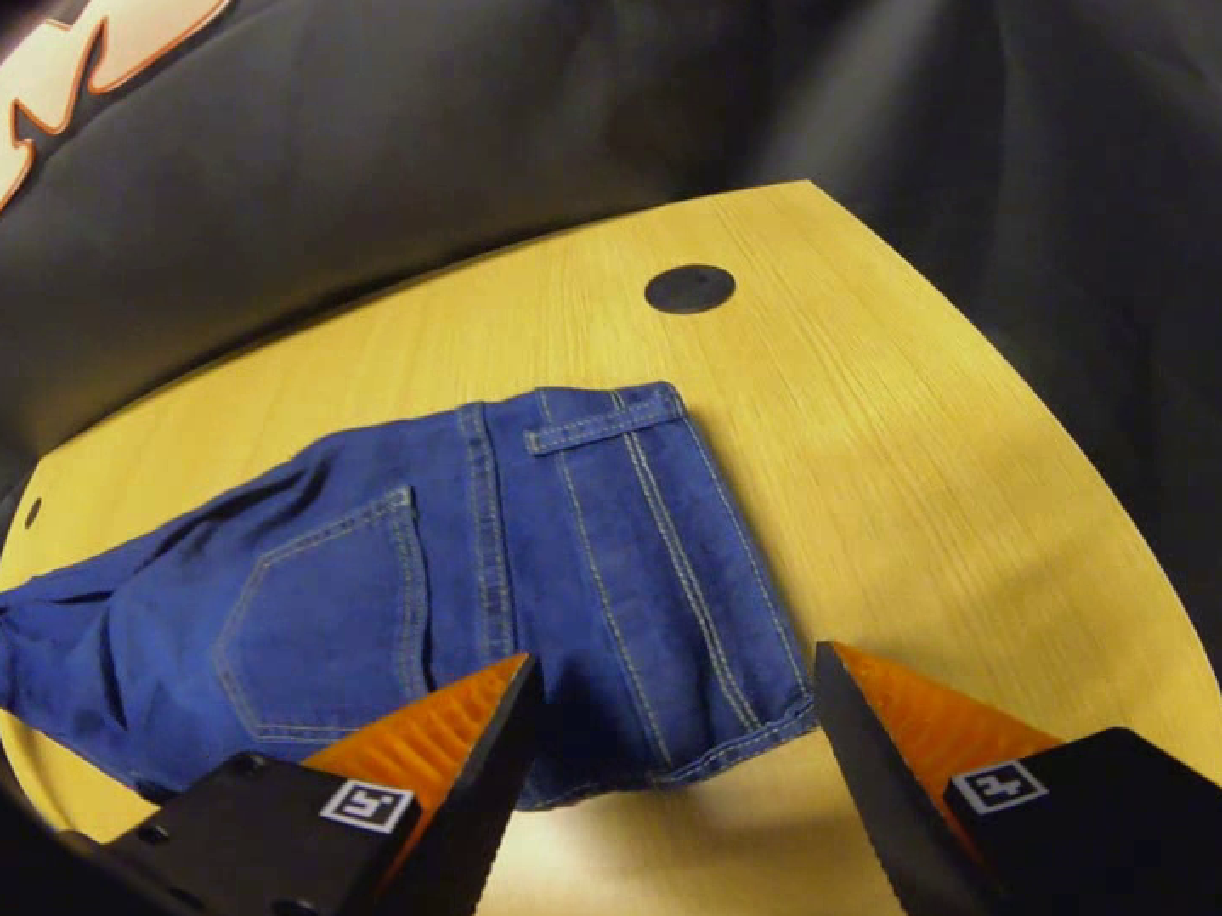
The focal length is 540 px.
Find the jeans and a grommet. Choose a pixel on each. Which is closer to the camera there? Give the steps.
Jeans: at (604, 537), depth: about 19.9 cm
Grommet: at (689, 289), depth: about 32.3 cm
Comparison: 19.9 < 32.3
Closer to the camera: jeans
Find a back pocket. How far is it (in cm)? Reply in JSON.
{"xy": [332, 605], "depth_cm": 19.1}
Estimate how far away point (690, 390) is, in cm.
26.3
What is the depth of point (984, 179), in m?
0.394
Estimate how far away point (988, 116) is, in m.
0.344
